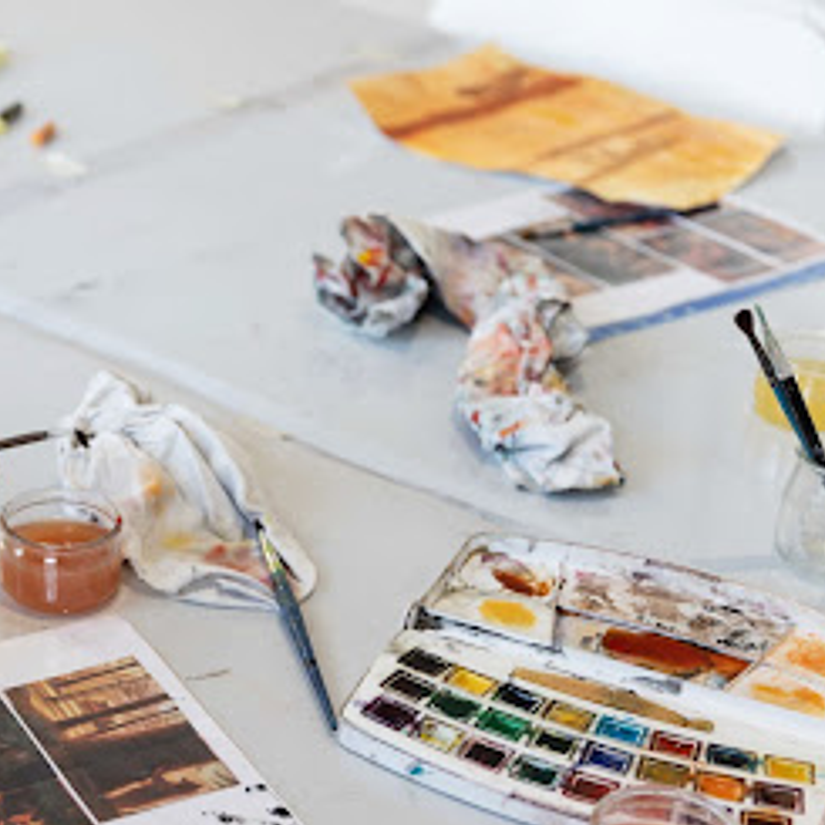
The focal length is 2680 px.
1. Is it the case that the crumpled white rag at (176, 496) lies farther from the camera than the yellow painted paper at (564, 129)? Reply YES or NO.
NO.
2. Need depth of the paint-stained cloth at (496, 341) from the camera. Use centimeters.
146.2
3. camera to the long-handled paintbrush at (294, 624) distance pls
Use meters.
1.290
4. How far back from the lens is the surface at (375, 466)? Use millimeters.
1427
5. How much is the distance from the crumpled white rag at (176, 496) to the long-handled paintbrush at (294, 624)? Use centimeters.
11.0
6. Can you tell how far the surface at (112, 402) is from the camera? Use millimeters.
1419
